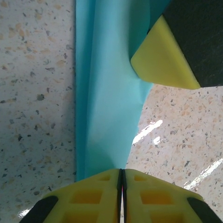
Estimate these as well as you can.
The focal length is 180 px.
Operator: does the spot at (87, 159) exceed 4 cm in distance from the camera
(Y/N)
Robot: Y
Operator: Please estimate how far the spot at (185, 142) lies from the paper @ (106, 116).
Robot: 6.7 cm
Operator: Depth reading at the paper @ (106, 116)?
Robot: 10.2 cm
Operator: What's the depth of the spot at (185, 142) in this frame?
Robot: 13.0 cm
Operator: Estimate depth: the spot at (92, 67).
Robot: 9.9 cm
